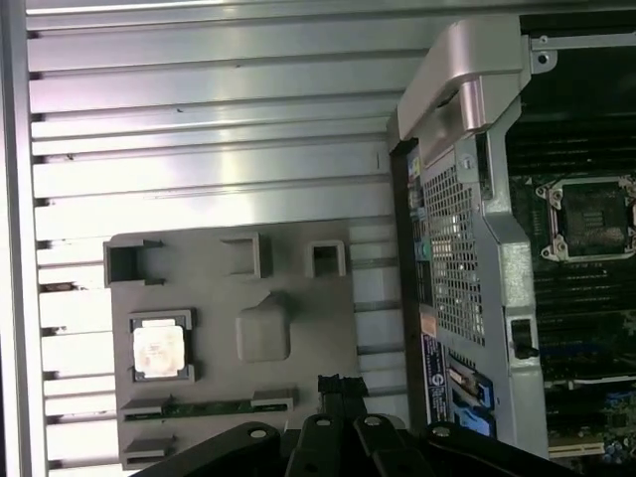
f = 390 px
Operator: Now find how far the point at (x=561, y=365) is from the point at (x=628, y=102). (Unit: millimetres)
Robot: 225 mm
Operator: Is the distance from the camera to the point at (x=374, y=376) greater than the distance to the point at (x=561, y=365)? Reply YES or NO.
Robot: YES
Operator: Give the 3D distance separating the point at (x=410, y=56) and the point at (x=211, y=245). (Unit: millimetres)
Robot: 260 mm
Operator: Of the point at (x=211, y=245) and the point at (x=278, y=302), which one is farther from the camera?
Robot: the point at (x=211, y=245)
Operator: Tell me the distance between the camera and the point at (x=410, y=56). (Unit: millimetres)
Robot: 374 mm
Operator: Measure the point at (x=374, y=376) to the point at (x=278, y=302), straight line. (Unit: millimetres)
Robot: 138 mm
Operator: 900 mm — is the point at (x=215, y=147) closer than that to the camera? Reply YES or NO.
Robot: YES
